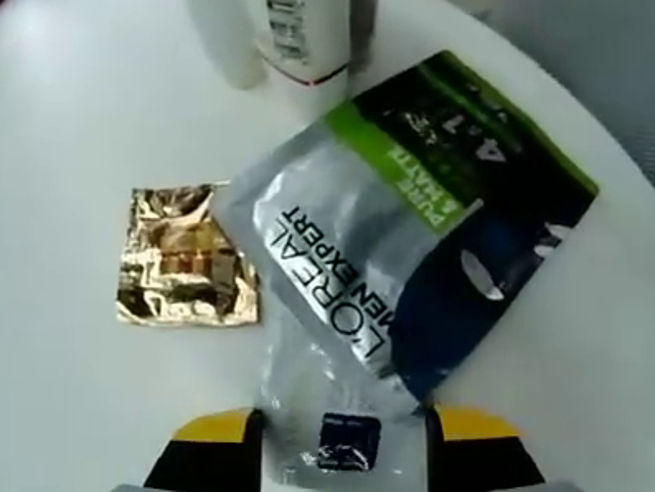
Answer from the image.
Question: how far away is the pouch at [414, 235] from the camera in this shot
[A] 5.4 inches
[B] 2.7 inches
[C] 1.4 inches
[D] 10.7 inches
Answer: A

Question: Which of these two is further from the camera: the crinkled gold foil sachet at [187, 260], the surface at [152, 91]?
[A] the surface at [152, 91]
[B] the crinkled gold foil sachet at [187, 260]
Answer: A

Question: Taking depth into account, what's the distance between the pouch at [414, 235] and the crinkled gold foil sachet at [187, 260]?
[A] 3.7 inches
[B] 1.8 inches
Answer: A

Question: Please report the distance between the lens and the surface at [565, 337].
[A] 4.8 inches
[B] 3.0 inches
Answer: A

